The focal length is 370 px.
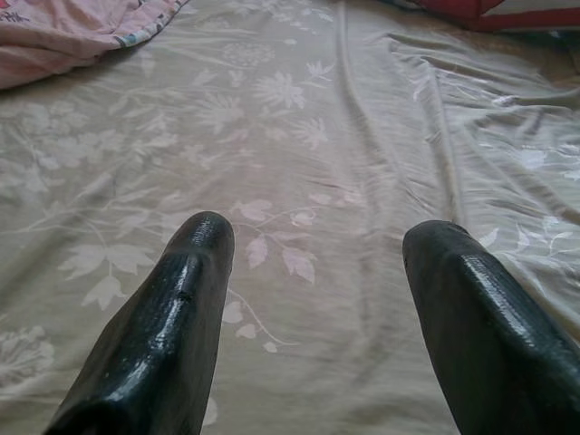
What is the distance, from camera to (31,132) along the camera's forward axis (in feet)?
1.387

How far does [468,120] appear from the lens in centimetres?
57.1

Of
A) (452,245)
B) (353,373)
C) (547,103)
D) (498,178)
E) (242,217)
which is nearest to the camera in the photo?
(452,245)

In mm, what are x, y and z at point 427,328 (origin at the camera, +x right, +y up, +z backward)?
(33, -27, -88)

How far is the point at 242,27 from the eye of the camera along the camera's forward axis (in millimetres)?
675

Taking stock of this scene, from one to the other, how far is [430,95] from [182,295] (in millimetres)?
629

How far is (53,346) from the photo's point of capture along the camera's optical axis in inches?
10.81

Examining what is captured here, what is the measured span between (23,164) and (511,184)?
0.586 meters

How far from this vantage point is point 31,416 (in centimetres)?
24.5

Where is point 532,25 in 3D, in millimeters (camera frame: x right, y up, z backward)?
(496, 392, -753)

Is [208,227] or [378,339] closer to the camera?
[208,227]

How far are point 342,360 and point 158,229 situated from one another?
21.0cm

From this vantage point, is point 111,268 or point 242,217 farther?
point 242,217

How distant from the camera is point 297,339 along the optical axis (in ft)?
0.996

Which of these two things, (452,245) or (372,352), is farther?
(372,352)

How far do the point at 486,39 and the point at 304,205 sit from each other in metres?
0.666

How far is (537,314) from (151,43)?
0.669 m

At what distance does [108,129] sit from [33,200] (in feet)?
0.424

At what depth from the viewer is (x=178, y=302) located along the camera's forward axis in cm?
6.3

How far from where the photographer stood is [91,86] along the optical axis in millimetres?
496

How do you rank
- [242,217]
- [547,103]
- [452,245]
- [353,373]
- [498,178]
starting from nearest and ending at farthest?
[452,245]
[353,373]
[242,217]
[498,178]
[547,103]

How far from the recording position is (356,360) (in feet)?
0.976

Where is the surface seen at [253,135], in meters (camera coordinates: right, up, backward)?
(-0.051, 0.104, -0.478)
